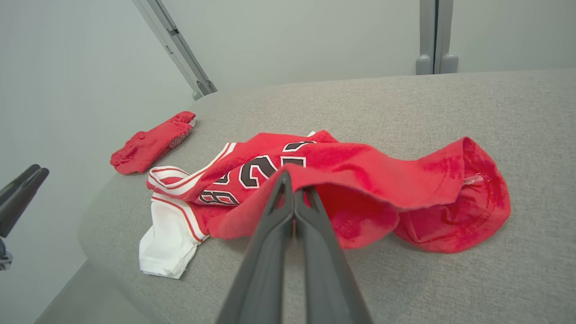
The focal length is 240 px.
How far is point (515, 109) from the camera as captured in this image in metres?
0.285

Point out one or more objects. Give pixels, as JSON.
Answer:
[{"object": "garment", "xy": [363, 179]}]

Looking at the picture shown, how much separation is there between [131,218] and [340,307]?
0.471 m

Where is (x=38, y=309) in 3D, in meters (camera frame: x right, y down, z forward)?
(-0.799, 0.472, 0.708)

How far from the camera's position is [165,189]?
0.343m

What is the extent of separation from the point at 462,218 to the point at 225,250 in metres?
0.255

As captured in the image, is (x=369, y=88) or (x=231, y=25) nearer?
(x=369, y=88)

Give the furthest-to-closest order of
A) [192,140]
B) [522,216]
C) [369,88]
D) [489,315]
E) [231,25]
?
[231,25] → [192,140] → [369,88] → [522,216] → [489,315]

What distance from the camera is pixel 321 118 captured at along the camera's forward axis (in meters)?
0.399

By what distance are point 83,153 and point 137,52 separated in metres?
0.424

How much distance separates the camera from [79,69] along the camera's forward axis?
29.48 inches

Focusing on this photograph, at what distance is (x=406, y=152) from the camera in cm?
28.9

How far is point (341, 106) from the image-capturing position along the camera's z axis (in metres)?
0.406

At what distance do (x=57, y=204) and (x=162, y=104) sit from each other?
51.4 centimetres

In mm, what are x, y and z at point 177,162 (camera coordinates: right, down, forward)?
(-219, 1, 468)

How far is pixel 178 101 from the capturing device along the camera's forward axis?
1.062 m

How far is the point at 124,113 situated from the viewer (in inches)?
34.57

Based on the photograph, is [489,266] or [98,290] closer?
[489,266]
